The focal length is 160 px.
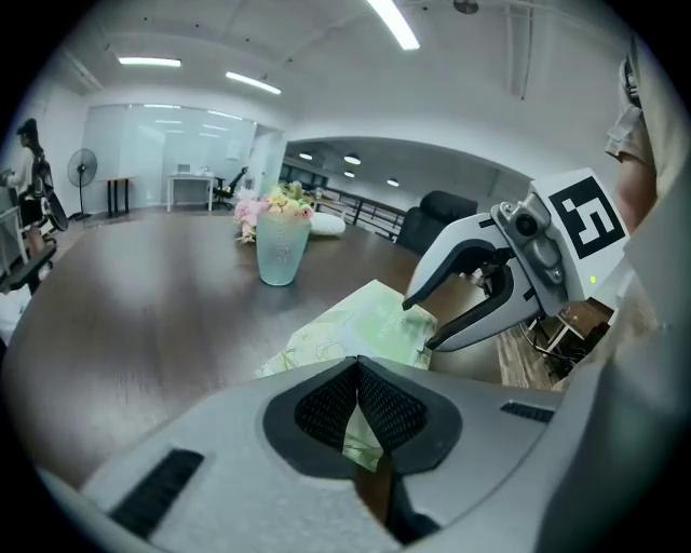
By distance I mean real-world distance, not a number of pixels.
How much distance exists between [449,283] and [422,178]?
431.4cm

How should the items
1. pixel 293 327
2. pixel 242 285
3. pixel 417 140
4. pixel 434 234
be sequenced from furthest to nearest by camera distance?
pixel 417 140, pixel 434 234, pixel 242 285, pixel 293 327

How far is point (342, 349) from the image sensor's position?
0.125 meters

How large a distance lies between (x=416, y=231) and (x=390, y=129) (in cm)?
261.8

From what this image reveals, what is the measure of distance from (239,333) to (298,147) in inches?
243.75

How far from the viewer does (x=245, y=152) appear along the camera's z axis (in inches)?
130.26

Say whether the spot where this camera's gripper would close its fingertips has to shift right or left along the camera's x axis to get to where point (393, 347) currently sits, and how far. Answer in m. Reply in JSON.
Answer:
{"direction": "right", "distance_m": 0.030}

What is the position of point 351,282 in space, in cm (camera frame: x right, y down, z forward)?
(0.3, 1.3, 33.2)

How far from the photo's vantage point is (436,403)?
0.049 metres

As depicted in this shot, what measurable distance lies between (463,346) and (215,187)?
4812 mm

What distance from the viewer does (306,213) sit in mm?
376

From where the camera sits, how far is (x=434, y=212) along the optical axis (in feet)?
2.854

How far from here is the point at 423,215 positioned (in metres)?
0.931

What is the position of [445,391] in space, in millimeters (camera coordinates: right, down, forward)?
(41, 50, 56)

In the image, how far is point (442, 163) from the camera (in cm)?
332.0

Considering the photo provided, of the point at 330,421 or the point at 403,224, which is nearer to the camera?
the point at 330,421

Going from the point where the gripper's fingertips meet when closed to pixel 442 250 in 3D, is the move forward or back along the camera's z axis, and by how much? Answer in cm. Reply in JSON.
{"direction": "forward", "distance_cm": 2.3}

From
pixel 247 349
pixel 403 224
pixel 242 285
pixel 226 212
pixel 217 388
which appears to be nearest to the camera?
pixel 217 388

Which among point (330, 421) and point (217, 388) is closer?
point (330, 421)

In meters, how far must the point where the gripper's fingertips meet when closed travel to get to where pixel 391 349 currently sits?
0.038

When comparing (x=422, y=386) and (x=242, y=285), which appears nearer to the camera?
(x=422, y=386)

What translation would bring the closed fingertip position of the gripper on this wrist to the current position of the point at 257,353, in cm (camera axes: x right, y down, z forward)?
(-9.8, 2.3, 2.9)

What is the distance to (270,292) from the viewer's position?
22.6 centimetres

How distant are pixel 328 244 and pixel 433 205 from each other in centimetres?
73.9

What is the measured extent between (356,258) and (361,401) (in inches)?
15.82

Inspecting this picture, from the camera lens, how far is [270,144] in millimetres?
3849

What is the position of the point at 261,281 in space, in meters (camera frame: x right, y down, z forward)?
(-0.140, 0.008, 0.241)
